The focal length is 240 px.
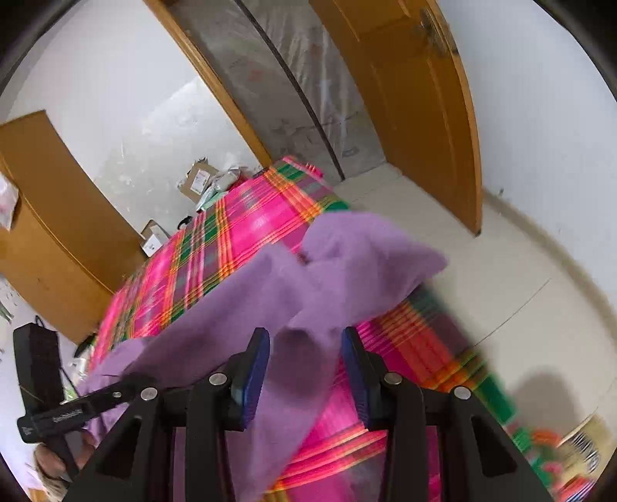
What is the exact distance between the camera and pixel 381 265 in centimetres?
15.6

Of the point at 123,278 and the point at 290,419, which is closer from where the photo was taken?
the point at 290,419

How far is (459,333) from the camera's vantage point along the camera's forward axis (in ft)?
0.449

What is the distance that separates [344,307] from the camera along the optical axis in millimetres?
149

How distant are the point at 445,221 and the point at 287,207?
3.477 feet

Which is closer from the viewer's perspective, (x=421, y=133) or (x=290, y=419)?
(x=290, y=419)

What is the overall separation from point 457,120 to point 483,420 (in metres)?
0.965

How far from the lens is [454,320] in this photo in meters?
0.146

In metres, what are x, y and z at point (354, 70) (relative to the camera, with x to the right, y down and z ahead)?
(0.315, -1.301, 1.102)

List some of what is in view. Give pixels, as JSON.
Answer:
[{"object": "wooden cabinet", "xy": [46, 216]}, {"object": "garment", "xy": [270, 294]}]

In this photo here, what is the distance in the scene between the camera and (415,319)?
6.34 inches

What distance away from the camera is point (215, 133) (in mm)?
1100

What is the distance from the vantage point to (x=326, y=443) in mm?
130

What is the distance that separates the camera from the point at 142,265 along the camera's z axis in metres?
0.612

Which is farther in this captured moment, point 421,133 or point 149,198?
point 149,198

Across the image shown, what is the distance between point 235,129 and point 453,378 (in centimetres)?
140.1

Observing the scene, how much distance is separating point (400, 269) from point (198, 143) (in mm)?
1377

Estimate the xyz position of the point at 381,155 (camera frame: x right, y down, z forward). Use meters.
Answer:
(0.600, -0.920, 1.667)
